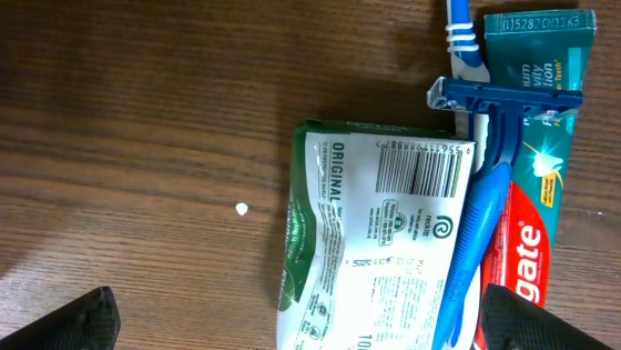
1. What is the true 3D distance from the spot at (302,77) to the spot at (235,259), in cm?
approx 7.8 cm
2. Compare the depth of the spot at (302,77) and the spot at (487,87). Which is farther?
The spot at (302,77) lies farther out.
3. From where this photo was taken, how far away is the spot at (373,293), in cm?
Somewhere near 12.0 cm.
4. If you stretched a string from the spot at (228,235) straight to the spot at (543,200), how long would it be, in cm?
Best guess: 11.5 cm.
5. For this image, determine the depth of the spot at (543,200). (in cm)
Approximately 12.5 cm.
